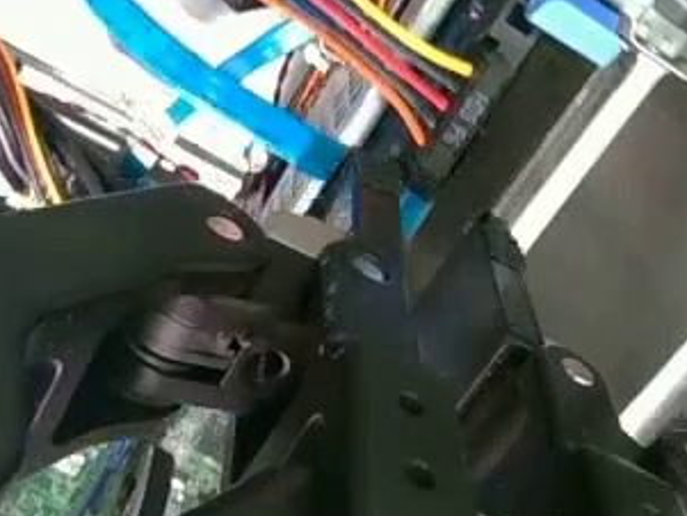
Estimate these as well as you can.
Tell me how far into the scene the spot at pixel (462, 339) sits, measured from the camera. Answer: 14 centimetres
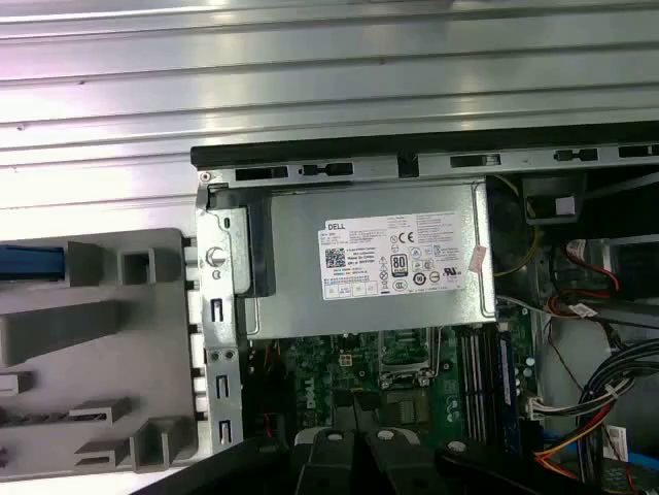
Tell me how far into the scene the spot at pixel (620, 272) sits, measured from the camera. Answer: 29 centimetres
